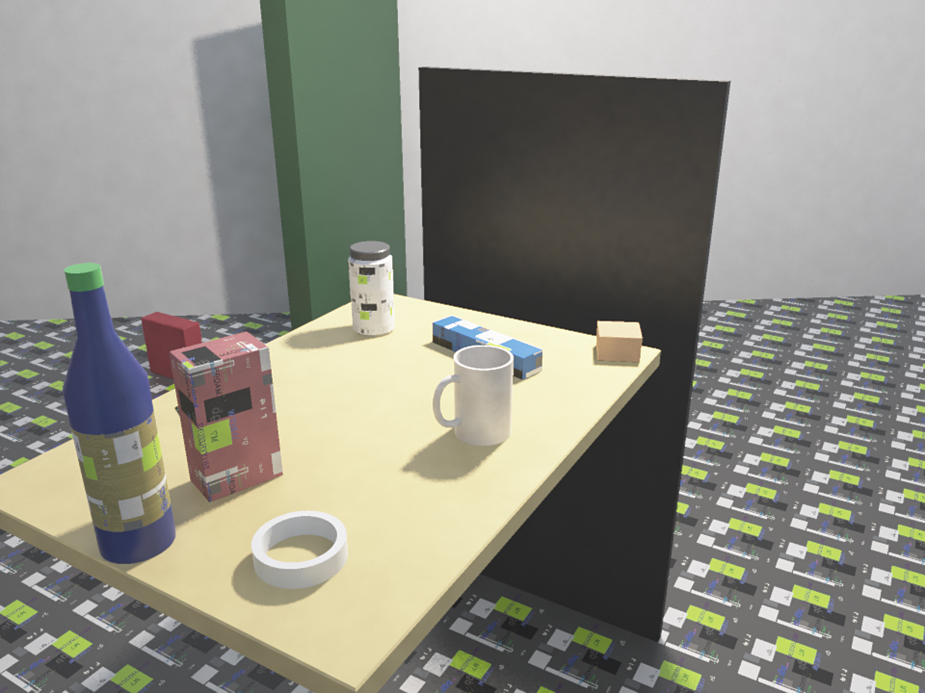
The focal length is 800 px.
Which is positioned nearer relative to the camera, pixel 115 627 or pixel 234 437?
pixel 234 437

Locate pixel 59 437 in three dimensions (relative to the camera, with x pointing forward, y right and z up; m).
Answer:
(2.562, -1.291, -0.292)

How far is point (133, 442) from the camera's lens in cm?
76.4

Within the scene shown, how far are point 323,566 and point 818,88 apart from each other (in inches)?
129.33

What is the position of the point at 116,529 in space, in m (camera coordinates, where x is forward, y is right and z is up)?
(0.790, -0.342, -0.181)

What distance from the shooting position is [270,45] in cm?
263.0

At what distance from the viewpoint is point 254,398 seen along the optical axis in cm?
89.8

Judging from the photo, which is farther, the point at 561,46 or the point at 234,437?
the point at 561,46

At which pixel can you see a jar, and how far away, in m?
[371, 288], 1.302 m

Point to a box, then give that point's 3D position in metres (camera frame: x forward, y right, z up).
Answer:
(472, 334), at (1.257, 0.016, 0.019)

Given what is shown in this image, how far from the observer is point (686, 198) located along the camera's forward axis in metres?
1.371

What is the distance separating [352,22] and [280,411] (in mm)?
2132

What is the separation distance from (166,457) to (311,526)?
0.261m

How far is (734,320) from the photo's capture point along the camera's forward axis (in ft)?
11.357

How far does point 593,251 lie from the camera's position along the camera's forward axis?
149.5 cm

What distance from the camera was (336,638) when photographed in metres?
0.713

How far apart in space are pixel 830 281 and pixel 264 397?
339.6 centimetres

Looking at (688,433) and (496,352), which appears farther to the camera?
(688,433)

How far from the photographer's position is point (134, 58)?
3.100m
